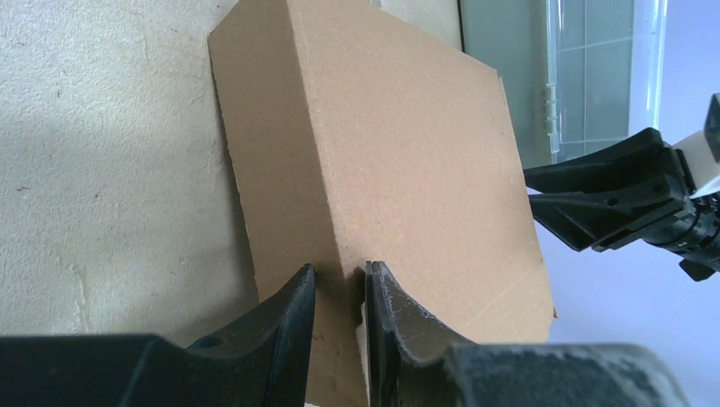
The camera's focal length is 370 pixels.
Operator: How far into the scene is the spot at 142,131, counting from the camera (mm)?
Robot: 155
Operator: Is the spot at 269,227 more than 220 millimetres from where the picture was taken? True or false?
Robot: false
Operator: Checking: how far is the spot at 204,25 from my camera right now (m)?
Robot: 0.18
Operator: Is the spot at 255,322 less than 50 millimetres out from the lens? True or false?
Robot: false
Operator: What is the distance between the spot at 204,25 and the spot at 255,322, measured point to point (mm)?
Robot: 157
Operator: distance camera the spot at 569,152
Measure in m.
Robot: 0.46
